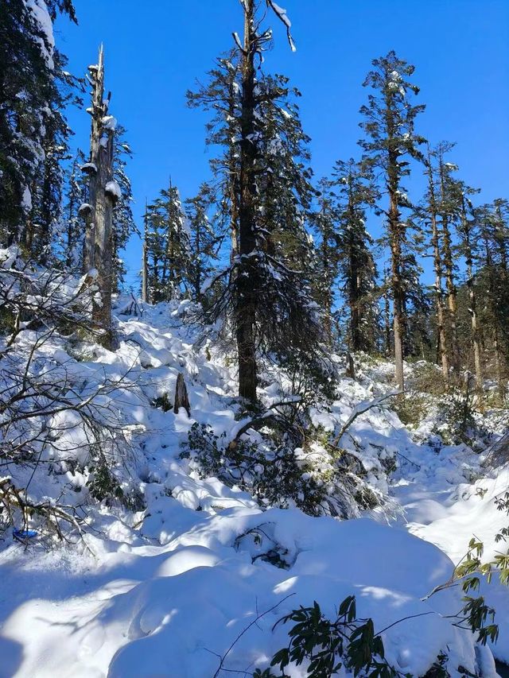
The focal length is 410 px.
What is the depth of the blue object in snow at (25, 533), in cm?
427.0
